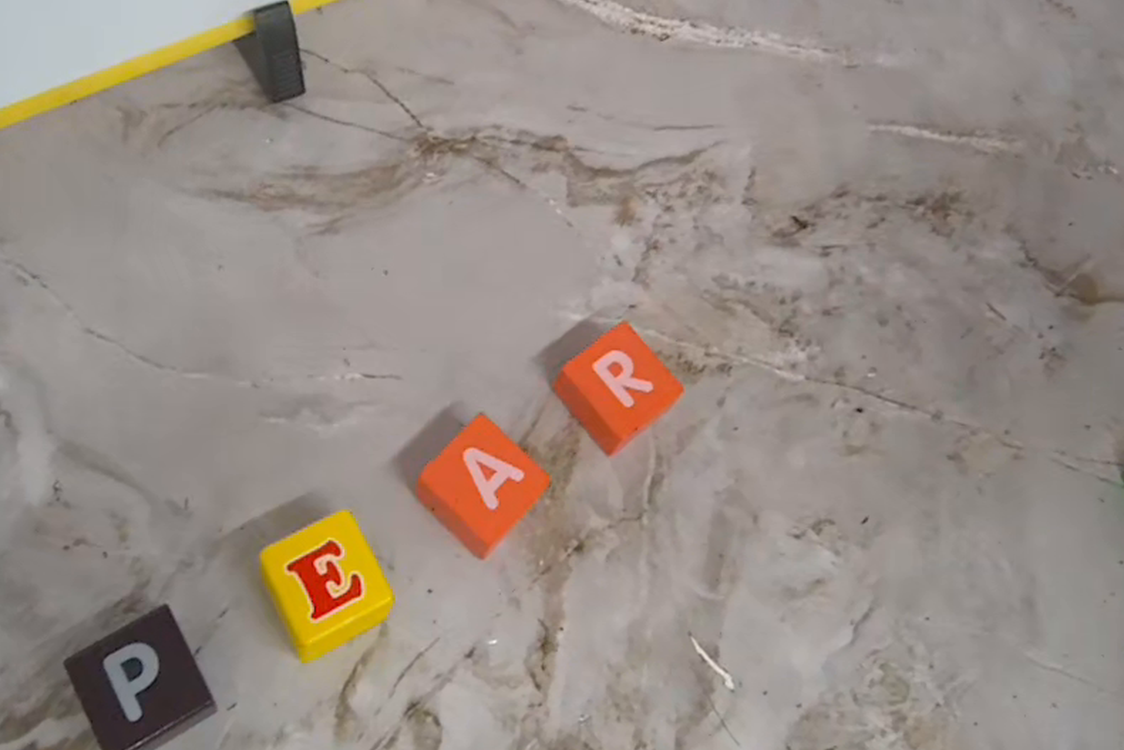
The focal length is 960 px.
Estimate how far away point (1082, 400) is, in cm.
34.8
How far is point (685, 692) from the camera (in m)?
0.287
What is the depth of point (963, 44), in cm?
41.3
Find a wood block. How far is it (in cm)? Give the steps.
Location: (478, 488)
Edges: (444, 524), (519, 447)
Span in the image = √((519 - 444)² + (524 - 447)²) = 107 px
Real span ≈ 3.2 cm
Distance from the camera = focal length · real span / span in the image = 960 · 3.2 / 107 = 28.7 cm
